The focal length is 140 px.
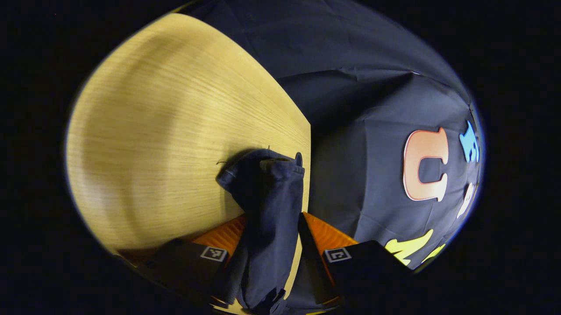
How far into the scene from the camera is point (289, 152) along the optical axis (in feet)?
0.76

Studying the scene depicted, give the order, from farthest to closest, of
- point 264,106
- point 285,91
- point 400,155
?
point 285,91 → point 400,155 → point 264,106

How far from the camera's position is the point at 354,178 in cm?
34.2

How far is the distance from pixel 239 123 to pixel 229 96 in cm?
3.1

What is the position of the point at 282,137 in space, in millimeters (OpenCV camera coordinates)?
(3, -38, 207)

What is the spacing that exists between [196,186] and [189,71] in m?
0.09

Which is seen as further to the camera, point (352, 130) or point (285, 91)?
point (285, 91)

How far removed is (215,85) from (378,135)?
1.331 ft

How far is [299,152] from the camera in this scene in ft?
0.92

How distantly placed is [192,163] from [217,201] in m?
0.04

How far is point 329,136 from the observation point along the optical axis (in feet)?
1.25

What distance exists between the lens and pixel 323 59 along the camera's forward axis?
29.9cm

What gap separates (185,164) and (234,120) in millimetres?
62

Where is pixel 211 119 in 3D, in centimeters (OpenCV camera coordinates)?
(-5.1, -3.5, 9.2)

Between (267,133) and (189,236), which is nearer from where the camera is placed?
(189,236)

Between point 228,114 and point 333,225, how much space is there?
413mm

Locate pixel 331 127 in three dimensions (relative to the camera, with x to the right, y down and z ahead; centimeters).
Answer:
(14.9, -10.7, 37.9)

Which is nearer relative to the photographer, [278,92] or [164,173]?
[164,173]

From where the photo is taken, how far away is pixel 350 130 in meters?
0.35

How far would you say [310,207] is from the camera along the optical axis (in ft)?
1.28

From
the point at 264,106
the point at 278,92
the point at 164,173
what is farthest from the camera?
the point at 278,92

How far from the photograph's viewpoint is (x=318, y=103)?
0.40 metres

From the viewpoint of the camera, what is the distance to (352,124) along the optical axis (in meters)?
0.35
